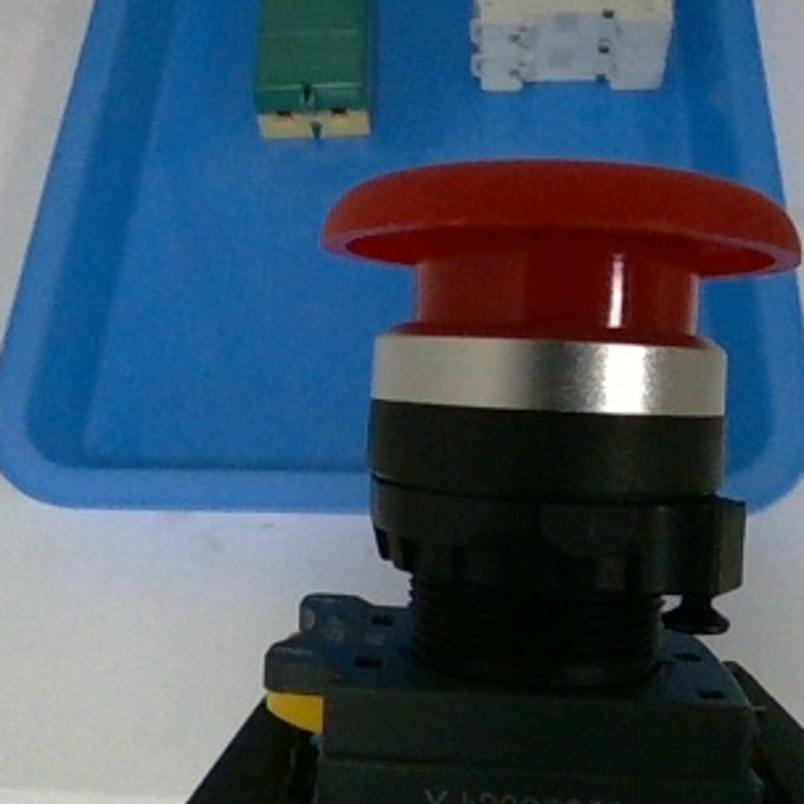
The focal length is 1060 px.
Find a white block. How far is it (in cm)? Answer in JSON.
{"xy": [569, 11], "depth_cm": 40.8}
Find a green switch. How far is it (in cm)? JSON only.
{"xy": [308, 11], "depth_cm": 42.8}
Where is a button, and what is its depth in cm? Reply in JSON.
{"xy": [543, 554], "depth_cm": 7.6}
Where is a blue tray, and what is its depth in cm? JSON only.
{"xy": [194, 316], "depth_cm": 39.7}
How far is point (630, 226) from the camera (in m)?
0.076
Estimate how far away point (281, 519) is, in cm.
35.5
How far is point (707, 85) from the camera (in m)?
0.411
